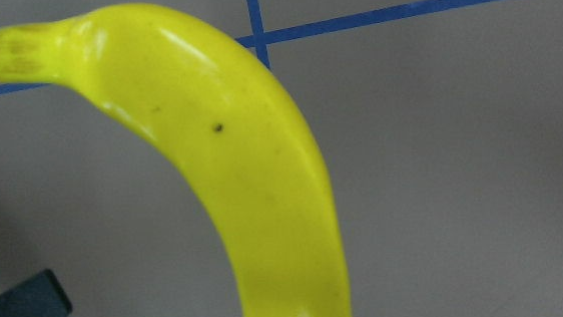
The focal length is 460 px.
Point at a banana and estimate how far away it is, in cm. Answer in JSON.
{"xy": [153, 66], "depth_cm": 10.7}
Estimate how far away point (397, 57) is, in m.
0.353
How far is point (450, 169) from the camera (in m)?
0.351
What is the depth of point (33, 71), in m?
0.127
